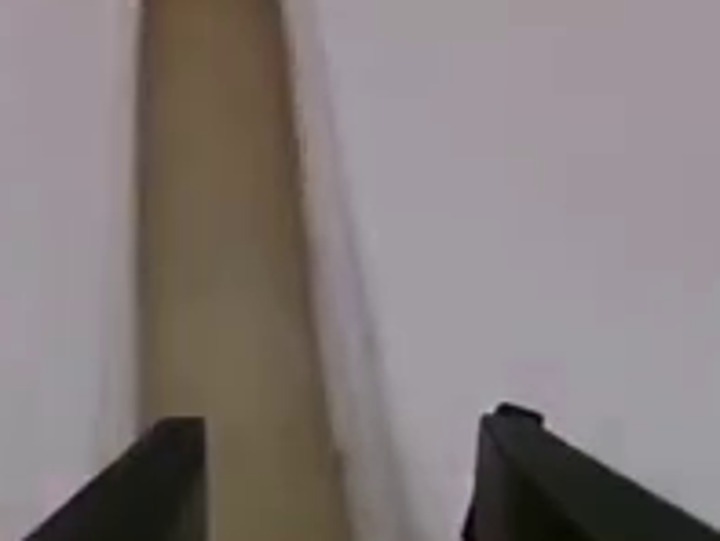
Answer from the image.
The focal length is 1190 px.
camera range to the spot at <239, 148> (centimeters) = 15.5
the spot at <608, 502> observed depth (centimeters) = 8.6
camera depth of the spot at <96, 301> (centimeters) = 13.9
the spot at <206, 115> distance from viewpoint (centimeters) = 15.6
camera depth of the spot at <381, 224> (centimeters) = 14.3
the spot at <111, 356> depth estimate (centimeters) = 13.9
